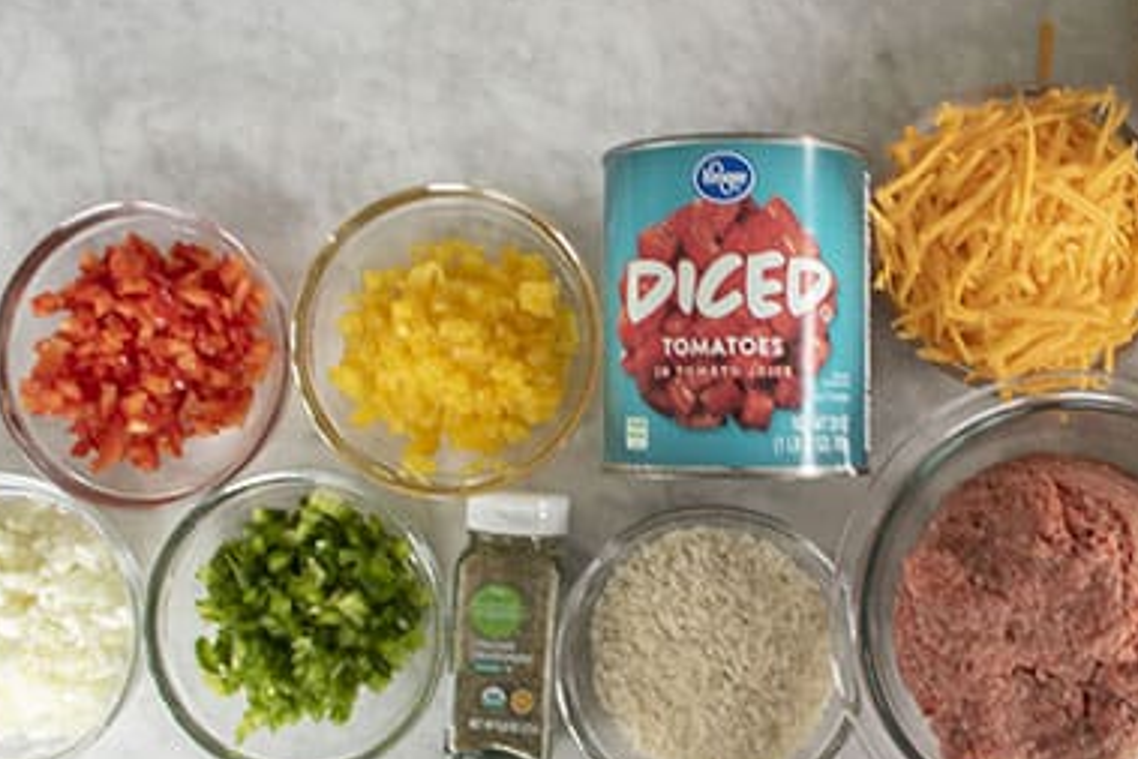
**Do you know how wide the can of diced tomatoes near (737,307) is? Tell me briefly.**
About 94 millimetres, judging by the image.

